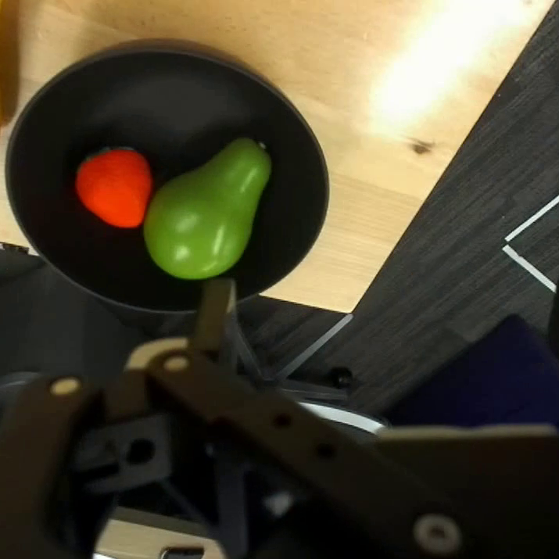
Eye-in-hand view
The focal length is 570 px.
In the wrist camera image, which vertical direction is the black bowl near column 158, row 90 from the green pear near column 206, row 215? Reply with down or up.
up
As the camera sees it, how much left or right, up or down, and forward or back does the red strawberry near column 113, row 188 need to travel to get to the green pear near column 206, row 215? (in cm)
5.9 centimeters to the right, 1.8 centimeters down, 0.2 centimeters back
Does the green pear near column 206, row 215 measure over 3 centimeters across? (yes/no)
yes
